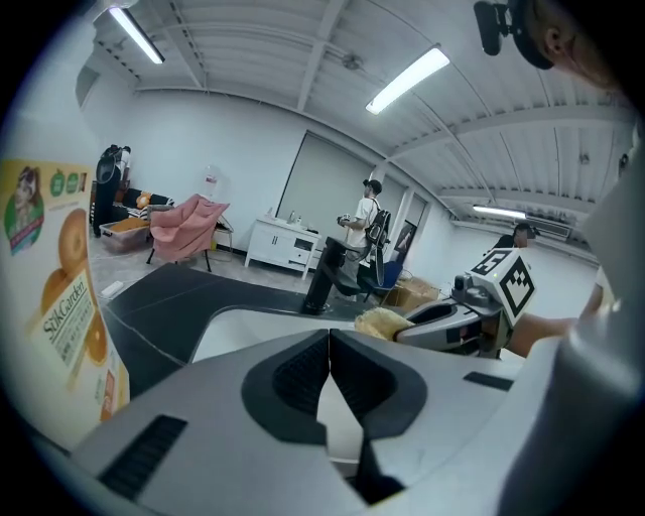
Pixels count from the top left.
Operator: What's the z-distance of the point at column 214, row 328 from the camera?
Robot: 226 millimeters
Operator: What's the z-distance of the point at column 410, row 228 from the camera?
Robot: 3580 millimeters
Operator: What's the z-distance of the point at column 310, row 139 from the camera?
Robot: 2515 millimeters
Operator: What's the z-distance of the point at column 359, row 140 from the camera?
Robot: 2487 millimeters
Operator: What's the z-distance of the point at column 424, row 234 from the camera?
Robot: 3581 millimeters
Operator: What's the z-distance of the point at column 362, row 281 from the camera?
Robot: 2354 millimeters
